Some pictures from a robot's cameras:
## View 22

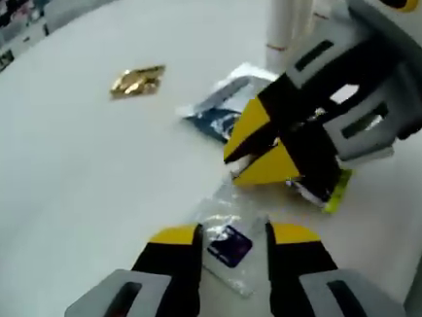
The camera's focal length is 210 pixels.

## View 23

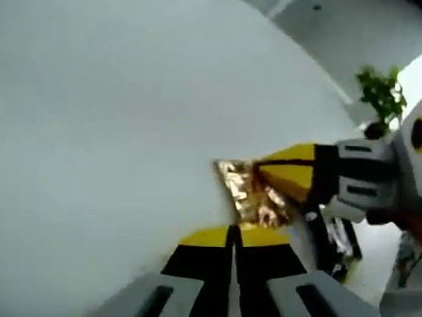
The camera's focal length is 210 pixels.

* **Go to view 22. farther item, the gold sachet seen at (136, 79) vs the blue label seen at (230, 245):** The gold sachet.
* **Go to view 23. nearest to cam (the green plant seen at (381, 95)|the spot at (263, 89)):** The spot at (263, 89).
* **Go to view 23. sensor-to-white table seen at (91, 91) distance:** 0.117 meters.
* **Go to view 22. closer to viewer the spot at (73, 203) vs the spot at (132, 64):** The spot at (73, 203).
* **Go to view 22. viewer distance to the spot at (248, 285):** 0.108 meters.
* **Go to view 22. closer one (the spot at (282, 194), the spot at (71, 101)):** The spot at (282, 194).
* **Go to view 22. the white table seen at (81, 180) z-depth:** 0.158 meters.
